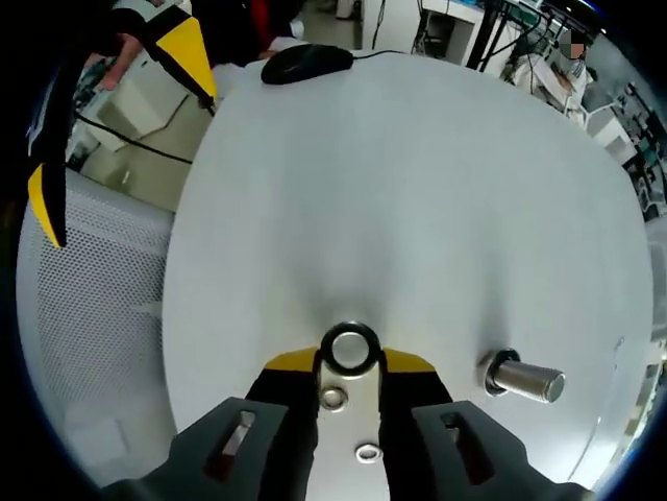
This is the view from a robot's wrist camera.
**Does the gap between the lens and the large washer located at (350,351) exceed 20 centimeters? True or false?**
false

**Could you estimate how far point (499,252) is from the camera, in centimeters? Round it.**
14 centimeters

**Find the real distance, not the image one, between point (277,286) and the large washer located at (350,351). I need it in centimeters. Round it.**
6 centimeters

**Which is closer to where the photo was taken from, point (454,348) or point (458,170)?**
point (454,348)

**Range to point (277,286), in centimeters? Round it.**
14 centimeters

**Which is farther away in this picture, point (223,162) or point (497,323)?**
point (223,162)

